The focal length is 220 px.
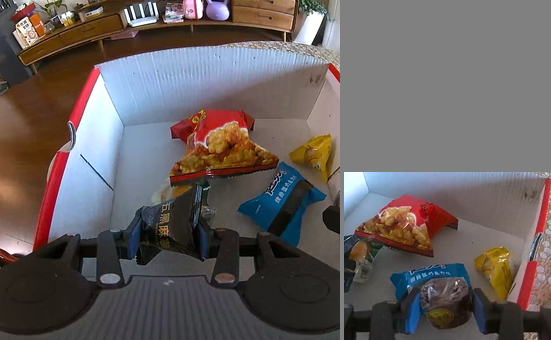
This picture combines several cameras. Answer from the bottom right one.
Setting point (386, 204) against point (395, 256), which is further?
point (386, 204)

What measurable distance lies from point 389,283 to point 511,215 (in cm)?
17.4

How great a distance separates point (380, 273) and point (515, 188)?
0.631ft

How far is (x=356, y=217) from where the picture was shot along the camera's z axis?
321mm

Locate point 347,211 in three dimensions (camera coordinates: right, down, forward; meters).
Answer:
(-0.161, -0.070, 0.320)

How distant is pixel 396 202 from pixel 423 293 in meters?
0.15

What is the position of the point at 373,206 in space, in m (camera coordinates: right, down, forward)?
(-0.120, -0.079, 0.332)

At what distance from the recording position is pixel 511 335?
70 millimetres

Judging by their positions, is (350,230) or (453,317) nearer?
(453,317)

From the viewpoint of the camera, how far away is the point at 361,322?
0.09m

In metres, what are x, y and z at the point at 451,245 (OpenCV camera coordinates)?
(0.005, -0.013, 0.285)

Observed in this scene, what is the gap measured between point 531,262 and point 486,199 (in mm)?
137

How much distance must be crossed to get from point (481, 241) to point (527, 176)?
4.24 inches

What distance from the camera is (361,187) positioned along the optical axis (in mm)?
330

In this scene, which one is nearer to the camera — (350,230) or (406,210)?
(406,210)

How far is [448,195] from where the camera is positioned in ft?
0.94

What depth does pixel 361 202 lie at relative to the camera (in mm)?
339

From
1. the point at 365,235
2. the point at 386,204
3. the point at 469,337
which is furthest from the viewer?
the point at 386,204

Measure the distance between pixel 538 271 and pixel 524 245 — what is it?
0.126 ft

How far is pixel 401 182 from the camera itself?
30.2 centimetres

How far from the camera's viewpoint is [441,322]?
0.13m

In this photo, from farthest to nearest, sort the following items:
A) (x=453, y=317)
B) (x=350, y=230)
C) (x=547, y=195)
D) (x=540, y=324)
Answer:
(x=350, y=230)
(x=547, y=195)
(x=453, y=317)
(x=540, y=324)

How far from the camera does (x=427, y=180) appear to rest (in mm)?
281
